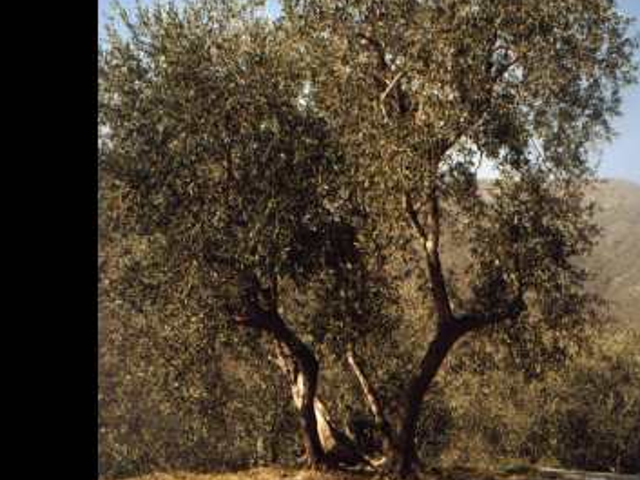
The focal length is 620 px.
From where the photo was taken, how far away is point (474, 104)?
1154 cm

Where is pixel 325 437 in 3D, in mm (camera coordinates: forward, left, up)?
(15464, -151, -4784)

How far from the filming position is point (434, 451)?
21.7 meters

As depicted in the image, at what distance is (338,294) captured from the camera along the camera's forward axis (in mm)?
13745

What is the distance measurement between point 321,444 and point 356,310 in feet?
12.1

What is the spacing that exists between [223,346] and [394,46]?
7.72m

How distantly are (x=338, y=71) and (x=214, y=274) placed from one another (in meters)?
4.76

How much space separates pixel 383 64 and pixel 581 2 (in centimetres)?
405

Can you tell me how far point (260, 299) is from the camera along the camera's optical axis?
14.3 m

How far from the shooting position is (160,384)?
50.4ft

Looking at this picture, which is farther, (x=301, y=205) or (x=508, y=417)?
(x=508, y=417)

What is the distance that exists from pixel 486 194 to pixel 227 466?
41.0ft

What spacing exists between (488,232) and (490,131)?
210 centimetres

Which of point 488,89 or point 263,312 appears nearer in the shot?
point 488,89

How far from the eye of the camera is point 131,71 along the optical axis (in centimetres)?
1288

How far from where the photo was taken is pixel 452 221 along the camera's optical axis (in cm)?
1312

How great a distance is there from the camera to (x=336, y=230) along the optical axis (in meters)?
13.1

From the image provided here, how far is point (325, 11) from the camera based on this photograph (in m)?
12.4

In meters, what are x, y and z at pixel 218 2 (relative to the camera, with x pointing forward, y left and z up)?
(13.13, 2.15, 5.03)

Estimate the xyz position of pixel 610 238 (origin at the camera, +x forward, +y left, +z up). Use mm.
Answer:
(59542, -28736, 118)

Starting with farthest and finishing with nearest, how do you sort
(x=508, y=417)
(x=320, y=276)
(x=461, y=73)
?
(x=508, y=417) → (x=320, y=276) → (x=461, y=73)

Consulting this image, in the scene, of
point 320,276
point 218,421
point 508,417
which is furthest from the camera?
point 508,417

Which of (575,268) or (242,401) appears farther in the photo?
(242,401)
